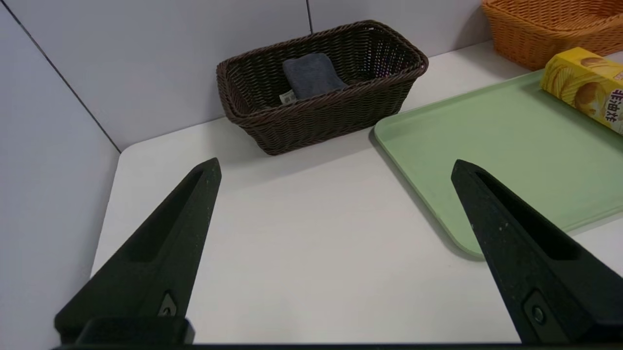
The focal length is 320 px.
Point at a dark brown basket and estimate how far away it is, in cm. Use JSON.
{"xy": [379, 63], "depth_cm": 55.5}
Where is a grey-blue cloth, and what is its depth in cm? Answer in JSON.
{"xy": [312, 77], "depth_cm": 51.5}
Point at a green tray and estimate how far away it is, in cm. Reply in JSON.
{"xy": [503, 127], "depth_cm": 45.7}
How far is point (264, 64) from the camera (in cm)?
54.6
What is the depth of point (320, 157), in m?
0.483
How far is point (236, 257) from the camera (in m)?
0.383
